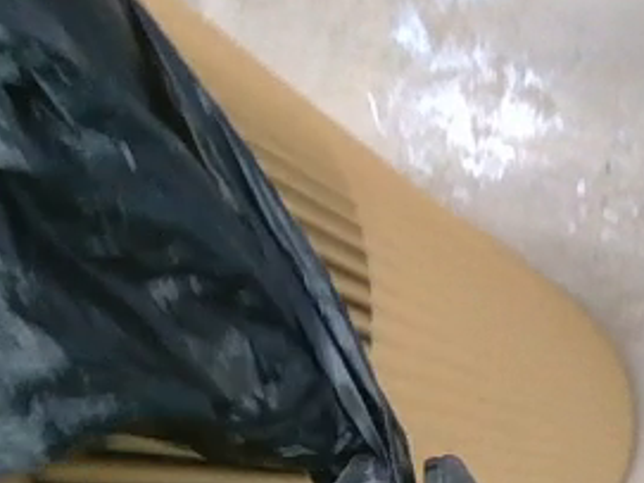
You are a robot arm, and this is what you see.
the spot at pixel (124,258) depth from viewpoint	0.149 m
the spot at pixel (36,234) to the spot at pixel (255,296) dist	0.031 m
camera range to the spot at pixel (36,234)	0.146 m
